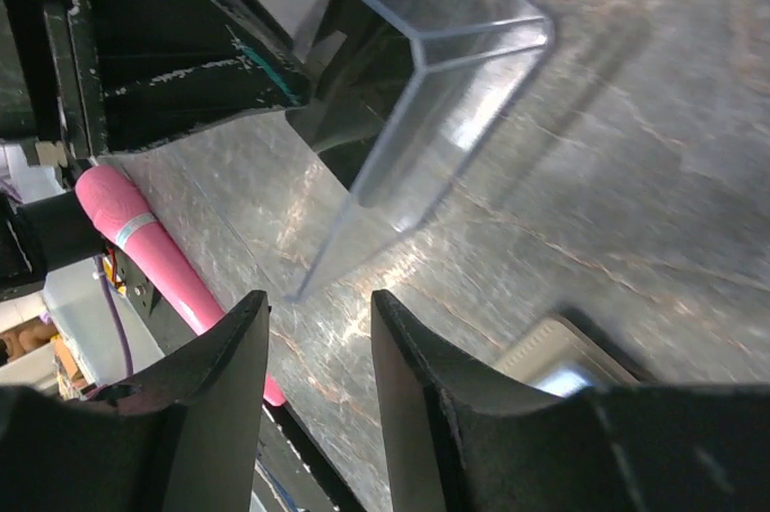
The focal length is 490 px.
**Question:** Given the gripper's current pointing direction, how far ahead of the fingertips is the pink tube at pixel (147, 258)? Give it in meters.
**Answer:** About 0.140 m along the axis.

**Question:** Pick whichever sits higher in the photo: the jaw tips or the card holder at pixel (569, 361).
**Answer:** In the photo, the jaw tips appear higher than the card holder at pixel (569, 361).

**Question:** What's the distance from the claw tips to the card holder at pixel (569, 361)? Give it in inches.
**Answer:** Roughly 3.2 in.

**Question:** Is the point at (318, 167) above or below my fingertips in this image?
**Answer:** The point at (318, 167) appears above the fingertips in the image.

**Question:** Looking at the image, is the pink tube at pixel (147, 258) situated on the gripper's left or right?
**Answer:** Easy: left.

